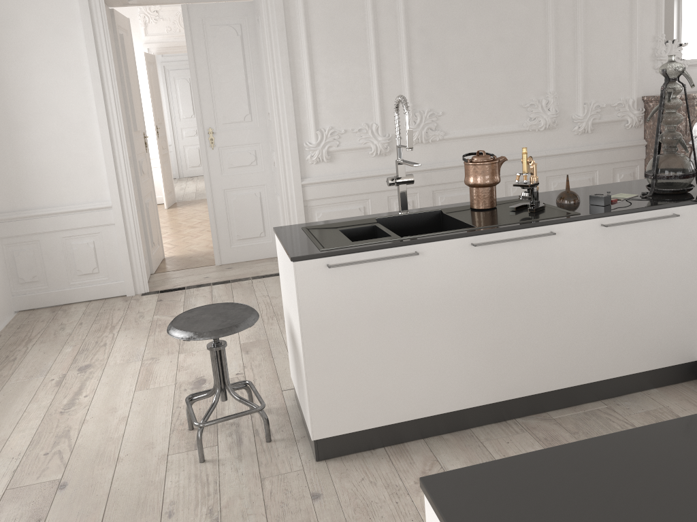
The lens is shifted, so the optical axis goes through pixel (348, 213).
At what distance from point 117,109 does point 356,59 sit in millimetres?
2019

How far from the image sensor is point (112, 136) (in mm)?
4829

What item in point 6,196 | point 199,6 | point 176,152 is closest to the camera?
point 6,196

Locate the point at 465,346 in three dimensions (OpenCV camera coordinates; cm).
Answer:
(50, 57, 257)

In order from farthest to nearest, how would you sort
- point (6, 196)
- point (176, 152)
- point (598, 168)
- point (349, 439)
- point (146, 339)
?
1. point (176, 152)
2. point (598, 168)
3. point (6, 196)
4. point (146, 339)
5. point (349, 439)

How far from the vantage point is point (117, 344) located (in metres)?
3.99

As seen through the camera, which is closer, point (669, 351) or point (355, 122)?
point (669, 351)

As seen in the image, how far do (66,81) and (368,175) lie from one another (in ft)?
8.41

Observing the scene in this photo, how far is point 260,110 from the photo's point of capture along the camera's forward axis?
18.5ft

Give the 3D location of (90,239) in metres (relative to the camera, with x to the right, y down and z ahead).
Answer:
(-2.12, 0.22, 4.94)

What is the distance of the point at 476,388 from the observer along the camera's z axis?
2.61 meters

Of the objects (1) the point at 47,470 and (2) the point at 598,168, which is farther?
(2) the point at 598,168

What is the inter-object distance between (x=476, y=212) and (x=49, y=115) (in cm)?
356

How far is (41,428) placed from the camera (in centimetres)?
298

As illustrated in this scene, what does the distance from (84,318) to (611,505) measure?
4.45m

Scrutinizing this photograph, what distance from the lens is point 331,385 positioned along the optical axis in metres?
2.45

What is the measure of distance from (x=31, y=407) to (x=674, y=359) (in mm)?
3263

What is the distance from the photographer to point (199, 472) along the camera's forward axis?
8.21 ft

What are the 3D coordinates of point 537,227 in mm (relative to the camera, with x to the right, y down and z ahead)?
(802, 61, 2554)

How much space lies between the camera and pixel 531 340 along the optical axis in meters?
2.64

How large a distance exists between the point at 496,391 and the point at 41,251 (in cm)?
387

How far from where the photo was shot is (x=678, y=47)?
232 inches

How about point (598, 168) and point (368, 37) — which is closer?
point (368, 37)
